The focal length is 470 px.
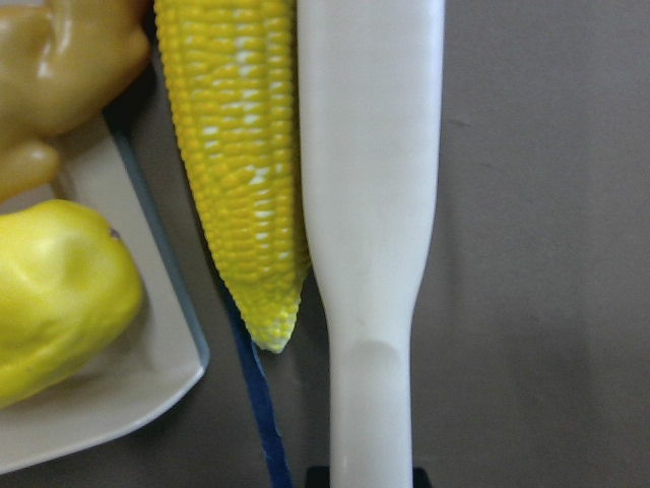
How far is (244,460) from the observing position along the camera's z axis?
226mm

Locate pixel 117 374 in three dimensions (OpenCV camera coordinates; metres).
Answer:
(-0.095, 0.060, 0.213)

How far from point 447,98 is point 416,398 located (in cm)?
13.5

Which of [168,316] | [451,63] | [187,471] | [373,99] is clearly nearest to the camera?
[373,99]

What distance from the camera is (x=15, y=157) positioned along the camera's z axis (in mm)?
158

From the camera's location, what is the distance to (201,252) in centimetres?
20.2

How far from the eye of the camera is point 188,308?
0.680 ft

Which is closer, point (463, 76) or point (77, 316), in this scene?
point (77, 316)

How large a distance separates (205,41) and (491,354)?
0.17 meters

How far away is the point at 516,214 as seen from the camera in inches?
7.90

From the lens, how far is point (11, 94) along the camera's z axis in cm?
14.7

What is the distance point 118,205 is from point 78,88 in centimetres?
5.2

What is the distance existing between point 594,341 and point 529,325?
32 millimetres

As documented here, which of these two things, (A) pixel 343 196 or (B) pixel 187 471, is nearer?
(A) pixel 343 196

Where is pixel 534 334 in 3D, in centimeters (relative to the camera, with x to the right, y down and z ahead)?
(9.5, 4.2, 21.4)

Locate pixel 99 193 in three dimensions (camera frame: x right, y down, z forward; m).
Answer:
(-0.094, -0.020, 0.194)

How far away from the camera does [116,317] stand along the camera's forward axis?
17.1cm

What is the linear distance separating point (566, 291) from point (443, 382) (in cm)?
6.9

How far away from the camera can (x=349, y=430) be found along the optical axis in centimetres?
12.1

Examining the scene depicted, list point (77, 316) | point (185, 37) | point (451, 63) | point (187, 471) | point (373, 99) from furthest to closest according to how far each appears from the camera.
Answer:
point (187, 471)
point (451, 63)
point (77, 316)
point (185, 37)
point (373, 99)

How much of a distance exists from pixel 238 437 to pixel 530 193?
0.17 meters

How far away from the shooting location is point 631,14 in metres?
0.18

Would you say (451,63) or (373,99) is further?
(451,63)
